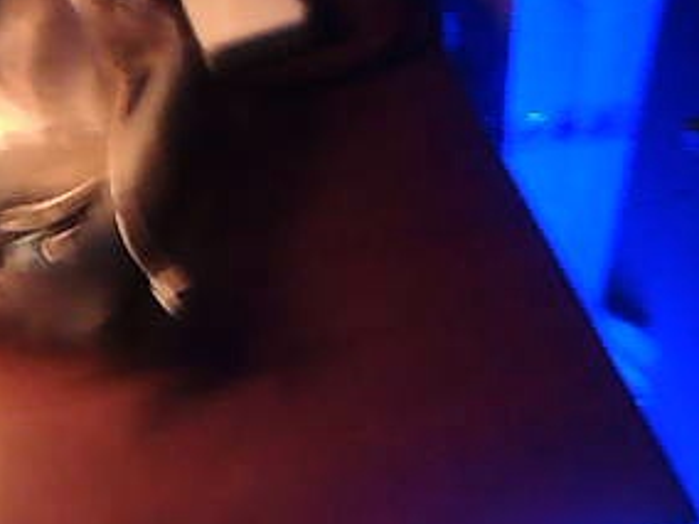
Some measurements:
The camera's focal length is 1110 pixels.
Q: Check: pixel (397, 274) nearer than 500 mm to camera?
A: no
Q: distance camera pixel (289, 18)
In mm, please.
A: 799 mm
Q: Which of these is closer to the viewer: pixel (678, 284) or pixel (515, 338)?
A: pixel (515, 338)
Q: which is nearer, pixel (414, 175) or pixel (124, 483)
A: pixel (124, 483)
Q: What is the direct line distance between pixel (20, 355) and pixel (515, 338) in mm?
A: 296 mm
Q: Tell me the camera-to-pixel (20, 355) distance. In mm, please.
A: 676 mm
